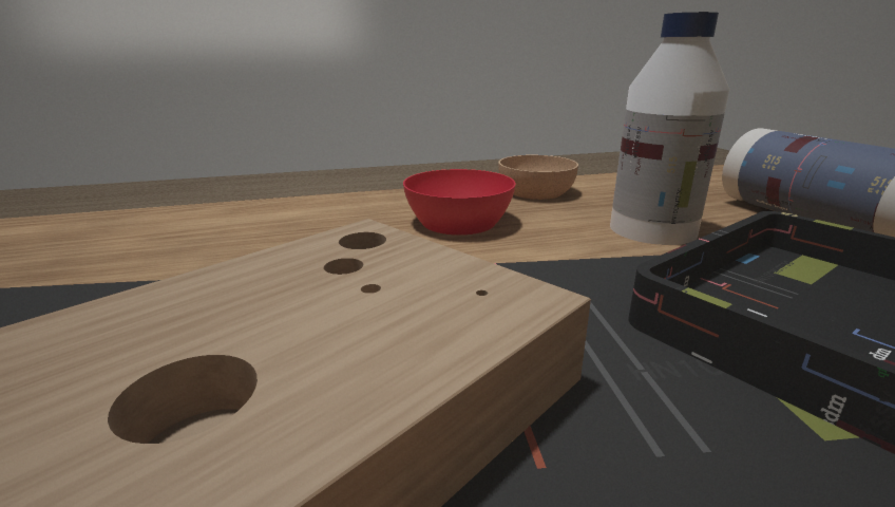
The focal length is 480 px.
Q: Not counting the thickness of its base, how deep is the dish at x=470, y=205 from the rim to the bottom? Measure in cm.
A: 2.6
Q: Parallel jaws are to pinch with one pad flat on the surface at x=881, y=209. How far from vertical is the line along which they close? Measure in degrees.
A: 87
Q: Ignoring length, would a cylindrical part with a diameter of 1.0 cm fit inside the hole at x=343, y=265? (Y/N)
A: Y
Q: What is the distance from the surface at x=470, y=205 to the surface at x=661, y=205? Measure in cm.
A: 12.3
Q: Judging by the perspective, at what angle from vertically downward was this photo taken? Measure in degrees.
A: 67
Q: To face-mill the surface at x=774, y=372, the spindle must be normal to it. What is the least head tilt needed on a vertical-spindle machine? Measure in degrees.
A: 90
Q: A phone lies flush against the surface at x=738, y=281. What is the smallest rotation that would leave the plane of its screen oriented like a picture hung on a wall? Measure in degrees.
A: 90
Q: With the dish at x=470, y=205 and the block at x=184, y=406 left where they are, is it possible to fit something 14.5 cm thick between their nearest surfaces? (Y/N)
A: N
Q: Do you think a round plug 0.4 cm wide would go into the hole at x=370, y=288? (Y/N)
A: Y
